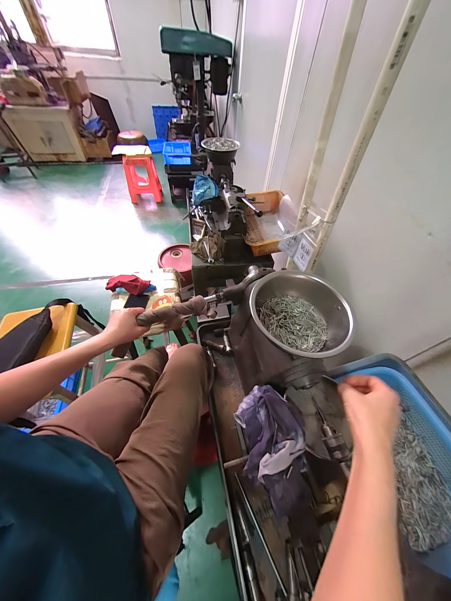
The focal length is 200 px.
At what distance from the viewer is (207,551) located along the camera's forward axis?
84.4 cm

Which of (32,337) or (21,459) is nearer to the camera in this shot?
(21,459)

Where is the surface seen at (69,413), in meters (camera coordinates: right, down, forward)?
(-0.330, 0.240, 0.428)

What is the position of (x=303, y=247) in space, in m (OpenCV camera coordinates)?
(0.229, -0.156, 0.591)

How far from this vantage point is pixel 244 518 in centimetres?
42.7

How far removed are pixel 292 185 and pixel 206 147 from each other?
0.70 meters

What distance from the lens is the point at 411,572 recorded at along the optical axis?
0.793ft

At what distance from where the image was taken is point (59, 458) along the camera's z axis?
265 mm

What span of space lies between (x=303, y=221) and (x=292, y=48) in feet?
6.63

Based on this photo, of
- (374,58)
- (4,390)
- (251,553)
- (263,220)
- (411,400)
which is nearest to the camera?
(4,390)

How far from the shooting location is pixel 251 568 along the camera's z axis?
38.9 centimetres

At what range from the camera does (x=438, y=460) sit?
0.46 metres

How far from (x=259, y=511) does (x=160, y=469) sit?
0.28 meters

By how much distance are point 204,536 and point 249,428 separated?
964 mm

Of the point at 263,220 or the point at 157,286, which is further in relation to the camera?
the point at 263,220

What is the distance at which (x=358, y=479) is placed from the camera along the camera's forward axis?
0.22 metres

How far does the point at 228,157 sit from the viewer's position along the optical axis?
92.4 cm

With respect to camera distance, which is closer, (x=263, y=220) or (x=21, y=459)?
(x=21, y=459)

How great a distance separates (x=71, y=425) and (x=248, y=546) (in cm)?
43.5

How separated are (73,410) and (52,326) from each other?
13.11 inches

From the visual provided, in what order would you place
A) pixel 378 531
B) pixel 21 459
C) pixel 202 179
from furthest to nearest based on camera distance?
pixel 202 179 → pixel 21 459 → pixel 378 531

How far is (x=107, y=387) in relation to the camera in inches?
20.23

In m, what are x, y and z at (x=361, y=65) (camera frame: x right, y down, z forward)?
(0.404, -0.698, 0.601)
